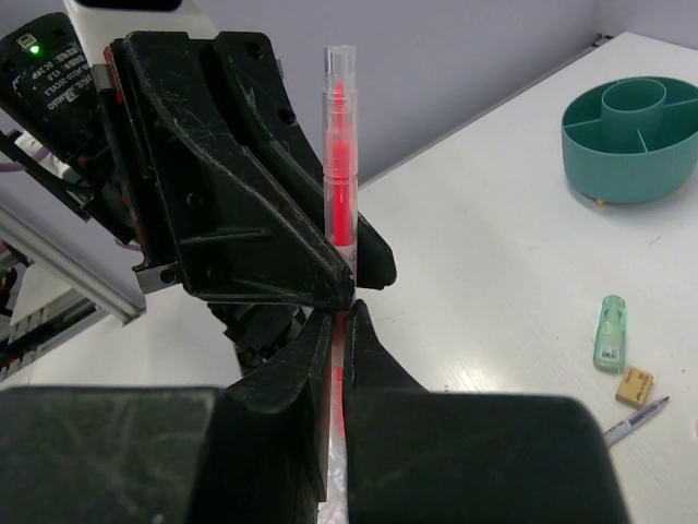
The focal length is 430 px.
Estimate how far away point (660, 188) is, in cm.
48.8
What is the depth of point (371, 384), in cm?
7.9
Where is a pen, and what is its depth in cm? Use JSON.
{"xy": [339, 153], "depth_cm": 11.9}
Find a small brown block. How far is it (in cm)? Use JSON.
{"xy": [633, 386], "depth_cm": 39.2}
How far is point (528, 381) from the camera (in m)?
0.44
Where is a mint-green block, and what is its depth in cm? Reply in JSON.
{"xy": [610, 333], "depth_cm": 42.9}
